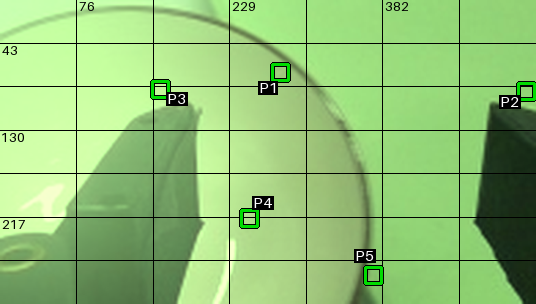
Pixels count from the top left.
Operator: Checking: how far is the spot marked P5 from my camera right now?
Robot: About 20.5 centimeters.
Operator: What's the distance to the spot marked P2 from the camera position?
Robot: About 24.8 centimeters from the camera.
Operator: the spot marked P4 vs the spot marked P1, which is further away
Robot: The farther one is the spot marked P4.
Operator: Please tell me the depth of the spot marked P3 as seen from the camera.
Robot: Looks like 18.1 centimeters.
